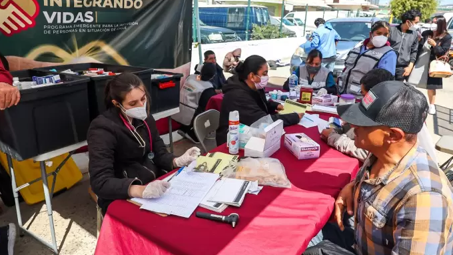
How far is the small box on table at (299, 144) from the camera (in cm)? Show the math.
Opposite edges: (284, 144), (319, 144)
Real size ≈ 25.8 cm
Apparent size = 319 - 284 = 35 px
Focal length ≈ 310 px
Distance = focal length × real size / apparent size = 310 × 25.8 / 35 = 228.5 cm
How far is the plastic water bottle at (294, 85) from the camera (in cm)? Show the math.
Opposite edges: (294, 73), (294, 93)
Real size ≈ 30.2 cm
Apparent size = 93 - 73 = 20 px
Distance = focal length × real size / apparent size = 310 × 30.2 / 20 = 468.1 cm
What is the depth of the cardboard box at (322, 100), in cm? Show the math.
Opposite edges: (312, 98), (336, 98)
Real size ≈ 28.7 cm
Apparent size = 336 - 312 = 24 px
Distance = focal length × real size / apparent size = 310 × 28.7 / 24 = 370.7 cm
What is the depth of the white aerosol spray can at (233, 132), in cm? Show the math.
Opposite edges: (233, 110), (232, 154)
Real size ≈ 32.0 cm
Apparent size = √((233 - 232)² + (154 - 110)²) = 44 px
Distance = focal length × real size / apparent size = 310 × 32.0 / 44 = 225.5 cm
